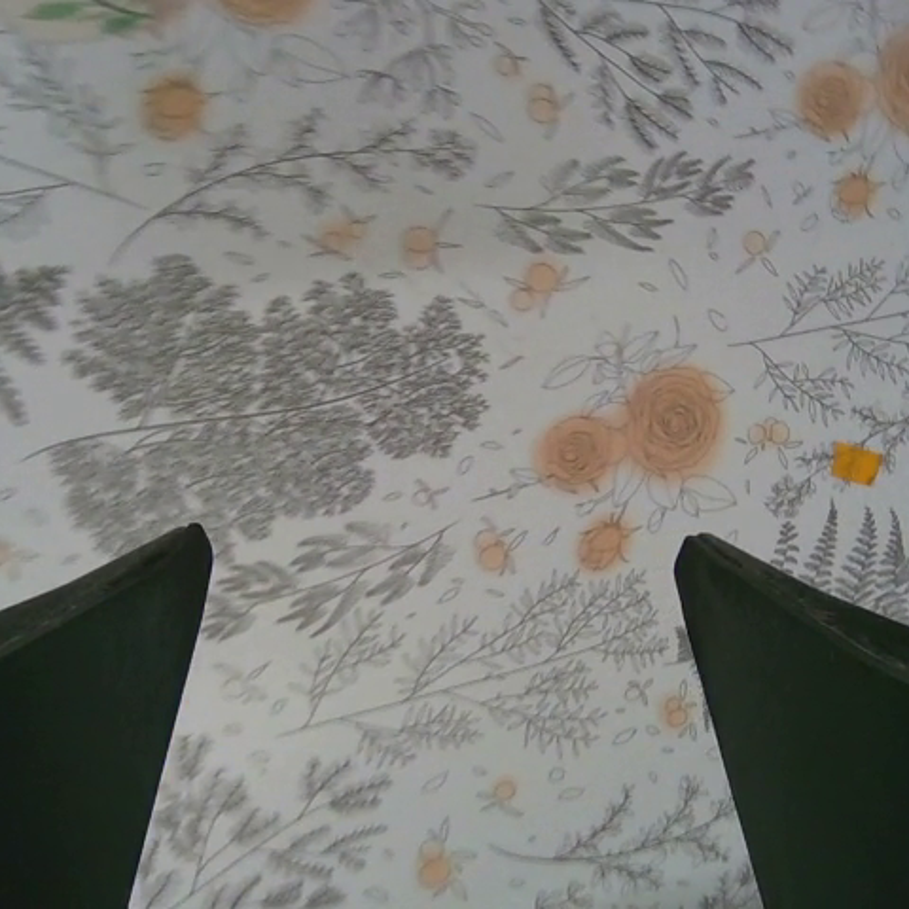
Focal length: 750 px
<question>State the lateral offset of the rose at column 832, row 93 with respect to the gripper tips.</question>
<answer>Right: 0.153 metres.</answer>
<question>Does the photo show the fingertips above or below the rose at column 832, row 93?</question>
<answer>Below.</answer>
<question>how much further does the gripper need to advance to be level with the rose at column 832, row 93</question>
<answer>0.218 metres.</answer>
